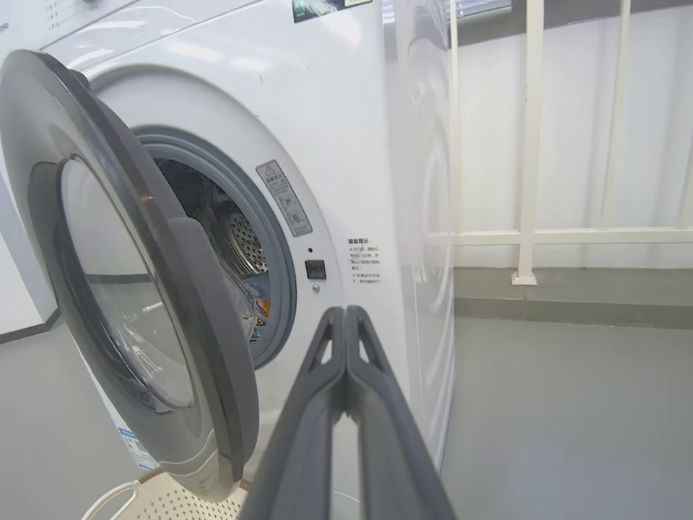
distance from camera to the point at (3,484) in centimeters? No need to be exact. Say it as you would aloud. sixty-five centimetres
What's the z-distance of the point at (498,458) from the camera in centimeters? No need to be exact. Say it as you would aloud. fifty-nine centimetres
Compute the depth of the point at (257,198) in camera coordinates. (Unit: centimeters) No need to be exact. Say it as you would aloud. thirty-five centimetres
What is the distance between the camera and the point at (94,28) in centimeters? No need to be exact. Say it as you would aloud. thirty-four centimetres
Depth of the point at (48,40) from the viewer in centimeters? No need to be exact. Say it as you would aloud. thirty-seven centimetres
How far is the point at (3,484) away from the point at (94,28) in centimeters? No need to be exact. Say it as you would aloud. eighty-eight centimetres
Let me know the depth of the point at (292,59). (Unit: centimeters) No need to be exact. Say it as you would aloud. twenty-eight centimetres
